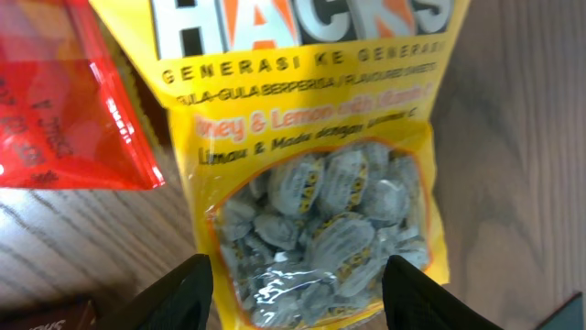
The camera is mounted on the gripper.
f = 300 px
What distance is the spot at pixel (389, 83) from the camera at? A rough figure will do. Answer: ~9 centimeters
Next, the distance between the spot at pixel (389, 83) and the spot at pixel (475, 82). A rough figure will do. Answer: ~8 centimeters
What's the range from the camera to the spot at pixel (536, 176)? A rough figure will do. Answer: ~18 centimeters
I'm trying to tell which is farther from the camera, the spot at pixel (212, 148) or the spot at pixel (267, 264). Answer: The spot at pixel (267, 264)
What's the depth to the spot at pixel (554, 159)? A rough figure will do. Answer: ~18 centimeters
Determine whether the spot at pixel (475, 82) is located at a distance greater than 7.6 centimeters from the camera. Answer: Yes
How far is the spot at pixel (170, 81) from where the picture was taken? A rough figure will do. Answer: ~7 centimeters
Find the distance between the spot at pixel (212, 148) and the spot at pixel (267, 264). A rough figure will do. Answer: ~5 centimeters
